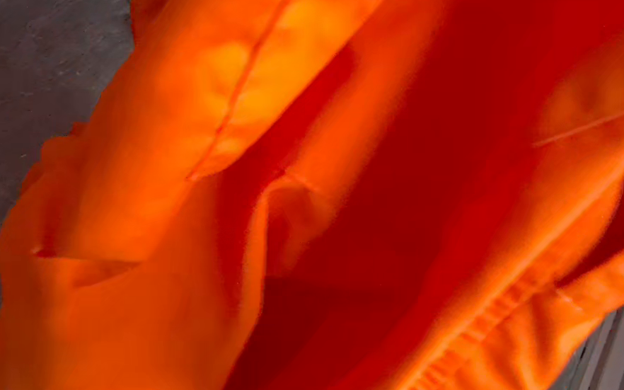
- Can you tell how far the point at x=617, y=258 is from the camera, in inches? A rough figure will do.
- 6 in.
- Can you tell how far the point at x=559, y=359 is from the camera, in inches? A rough figure will do.
- 7 in.
- Can you tell how far the point at x=586, y=82 is from the camera, in inches? A rough figure will do.
- 5 in.
